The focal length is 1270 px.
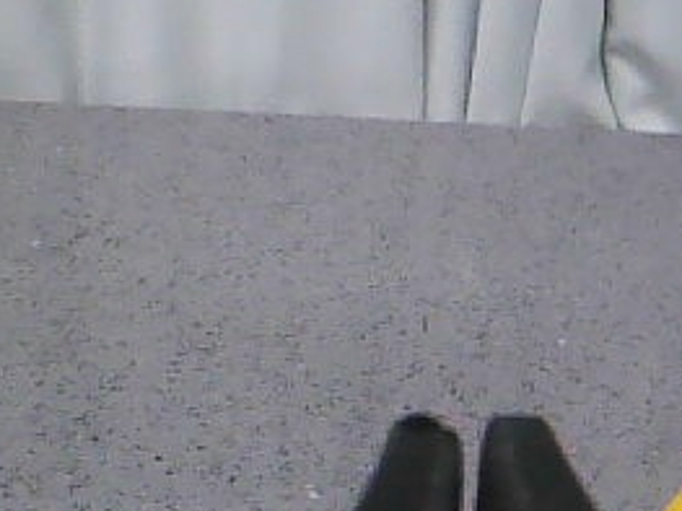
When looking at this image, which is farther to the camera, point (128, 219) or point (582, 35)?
point (582, 35)

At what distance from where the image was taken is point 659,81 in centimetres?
74.0

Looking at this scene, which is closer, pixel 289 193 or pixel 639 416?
pixel 639 416

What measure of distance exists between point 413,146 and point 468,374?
190 mm

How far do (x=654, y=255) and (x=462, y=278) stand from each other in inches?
4.20

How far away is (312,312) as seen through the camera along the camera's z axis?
60.6 cm

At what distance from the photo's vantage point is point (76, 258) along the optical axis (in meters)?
0.630

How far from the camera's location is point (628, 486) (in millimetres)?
528

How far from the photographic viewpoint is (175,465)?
0.528m

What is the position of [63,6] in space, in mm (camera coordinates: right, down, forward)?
(-153, -138, 719)

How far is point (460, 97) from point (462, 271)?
0.501 ft

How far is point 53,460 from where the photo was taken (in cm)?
52.8

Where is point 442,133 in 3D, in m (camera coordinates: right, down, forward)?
(0.059, -0.071, 0.740)

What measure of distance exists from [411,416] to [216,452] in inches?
3.15

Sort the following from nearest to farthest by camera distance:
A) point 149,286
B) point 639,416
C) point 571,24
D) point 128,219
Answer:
point 639,416
point 149,286
point 128,219
point 571,24

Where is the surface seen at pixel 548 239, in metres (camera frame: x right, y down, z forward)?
(0.108, -0.008, 0.663)

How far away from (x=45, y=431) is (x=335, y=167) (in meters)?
0.234

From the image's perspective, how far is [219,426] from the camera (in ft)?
1.791

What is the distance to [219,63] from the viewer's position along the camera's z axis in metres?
0.738

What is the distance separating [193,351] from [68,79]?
9.24 inches

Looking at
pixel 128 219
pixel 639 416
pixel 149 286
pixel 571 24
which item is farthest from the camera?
pixel 571 24

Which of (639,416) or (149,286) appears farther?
(149,286)

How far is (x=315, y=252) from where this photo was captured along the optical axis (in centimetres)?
64.4
